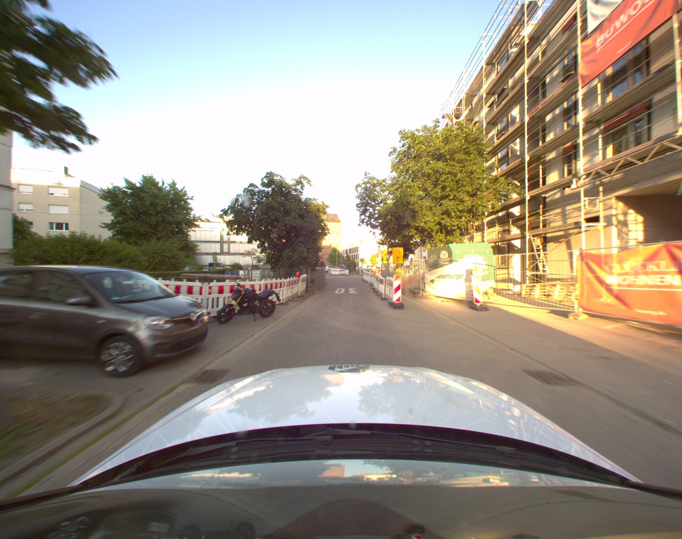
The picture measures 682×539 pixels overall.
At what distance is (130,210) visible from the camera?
80.0 feet

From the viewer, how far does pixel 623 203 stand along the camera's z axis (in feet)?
33.1

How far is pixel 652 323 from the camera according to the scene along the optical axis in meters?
6.45

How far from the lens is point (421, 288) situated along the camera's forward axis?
654 inches

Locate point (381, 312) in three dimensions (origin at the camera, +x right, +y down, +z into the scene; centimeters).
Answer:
(122, 152, 876)

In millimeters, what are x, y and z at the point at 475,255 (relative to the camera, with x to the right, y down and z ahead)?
(5957, -570, 11748)

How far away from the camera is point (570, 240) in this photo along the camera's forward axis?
12031mm

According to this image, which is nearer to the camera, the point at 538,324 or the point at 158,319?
the point at 158,319

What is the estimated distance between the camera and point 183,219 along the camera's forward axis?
28.4m

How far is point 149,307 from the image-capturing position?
389 cm

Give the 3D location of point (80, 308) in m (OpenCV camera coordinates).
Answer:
(-3.84, 0.58, 3.69)

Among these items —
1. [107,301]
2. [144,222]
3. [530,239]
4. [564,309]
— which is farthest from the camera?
[144,222]

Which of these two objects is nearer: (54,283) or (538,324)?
(54,283)

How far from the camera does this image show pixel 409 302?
11.7 metres

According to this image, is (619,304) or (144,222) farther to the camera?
(144,222)

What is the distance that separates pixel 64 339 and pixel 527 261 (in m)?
16.6

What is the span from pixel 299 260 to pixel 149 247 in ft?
51.0

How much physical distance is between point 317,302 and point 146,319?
8.17 meters

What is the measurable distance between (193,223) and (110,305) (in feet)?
102

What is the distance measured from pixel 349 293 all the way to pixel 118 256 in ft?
38.1

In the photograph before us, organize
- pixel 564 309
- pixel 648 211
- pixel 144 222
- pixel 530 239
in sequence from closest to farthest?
1. pixel 564 309
2. pixel 648 211
3. pixel 530 239
4. pixel 144 222

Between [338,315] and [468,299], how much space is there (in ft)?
18.8

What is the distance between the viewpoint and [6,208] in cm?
1213
